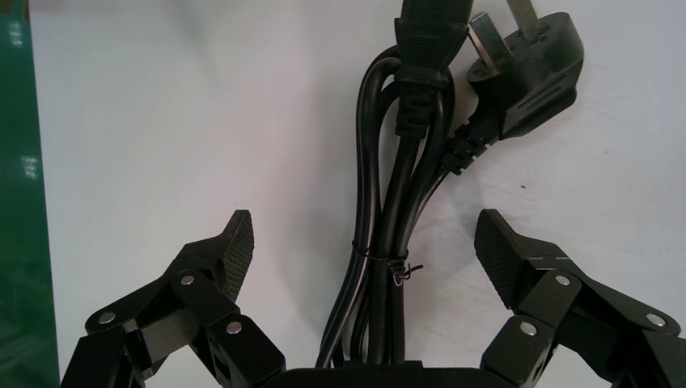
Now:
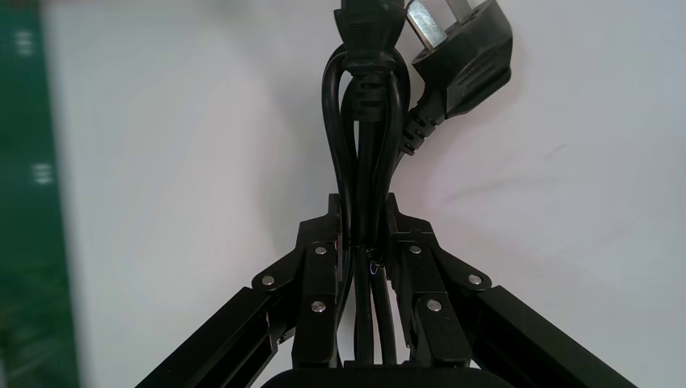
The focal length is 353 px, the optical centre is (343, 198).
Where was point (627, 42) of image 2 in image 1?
hidden
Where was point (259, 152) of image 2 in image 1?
[198, 164]
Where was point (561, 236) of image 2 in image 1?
hidden
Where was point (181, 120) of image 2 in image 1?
[119, 127]
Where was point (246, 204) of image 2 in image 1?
[186, 218]
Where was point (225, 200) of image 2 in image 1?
[165, 213]
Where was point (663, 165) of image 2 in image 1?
[589, 194]
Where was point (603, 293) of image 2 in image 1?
hidden
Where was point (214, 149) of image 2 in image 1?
[153, 160]
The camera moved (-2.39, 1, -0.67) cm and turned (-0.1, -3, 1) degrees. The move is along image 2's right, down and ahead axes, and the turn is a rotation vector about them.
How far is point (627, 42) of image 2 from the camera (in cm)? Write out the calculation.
In image 1: hidden, so can't triangulate
Depth by eye ≈ 13.8 cm
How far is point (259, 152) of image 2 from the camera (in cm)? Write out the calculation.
In image 1: (198, 164)
Lens distortion: small
Corrected for the turn = (198, 164) rotated by (0.1, 3, -1) degrees = (219, 166)
Shift in x = 219 - 259 = -40 px
Pixels from centre = 219 - 343 = -124 px
Depth = (focal length · move right - pixels from centre · move ahead) / shift = (353 · (-2.39) - (-124) · (-0.67)) / (-40) = (-843.67 - 83.08) / (-40) = -926.75 / (-40) = 23.2 cm
